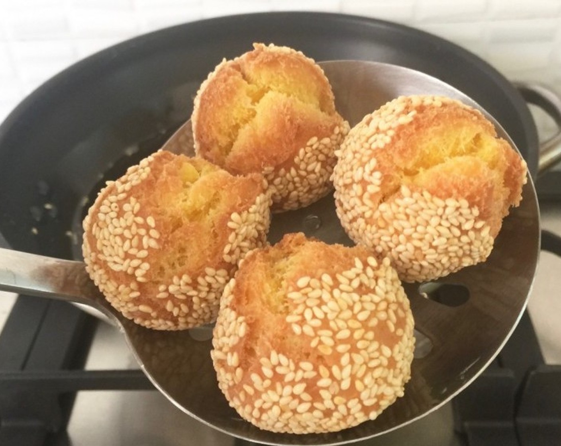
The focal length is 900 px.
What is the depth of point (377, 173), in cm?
22.7
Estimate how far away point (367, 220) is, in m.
0.231
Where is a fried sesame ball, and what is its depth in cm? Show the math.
Position in the image: (312, 337)
Edge pixels: (218, 373), (408, 300)
Span in pixels = √((408 - 218)² + (373 - 300)²) = 204 px
True span ≈ 4.8 cm
Depth = focal length × true span / span in pixels = 900 × 4.8 / 204 = 21.2 cm
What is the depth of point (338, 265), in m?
0.218
